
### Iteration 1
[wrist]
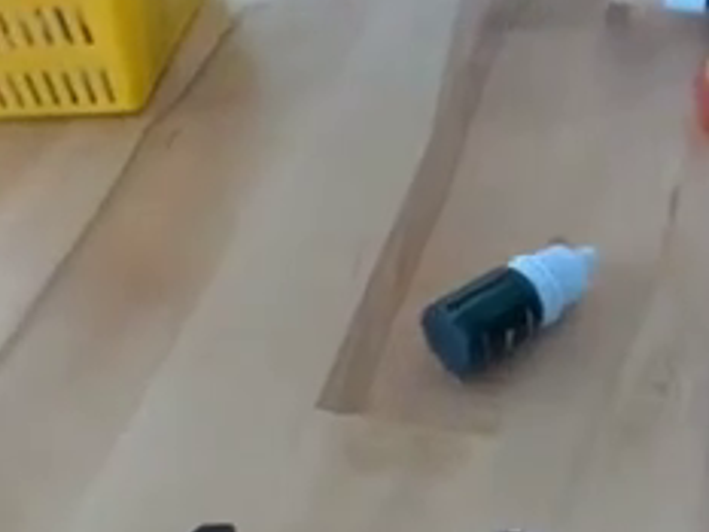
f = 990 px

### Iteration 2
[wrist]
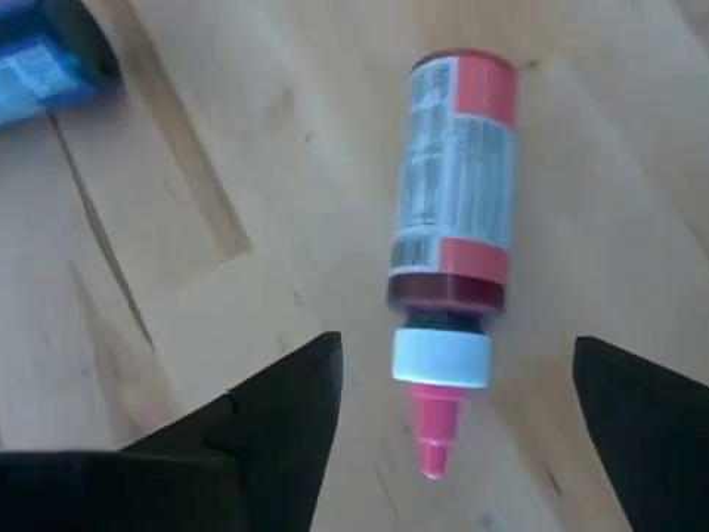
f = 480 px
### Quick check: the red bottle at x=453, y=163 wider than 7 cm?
Nope

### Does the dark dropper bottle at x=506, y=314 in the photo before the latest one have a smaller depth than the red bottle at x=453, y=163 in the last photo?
Nope

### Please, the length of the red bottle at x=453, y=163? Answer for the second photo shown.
11.9 cm

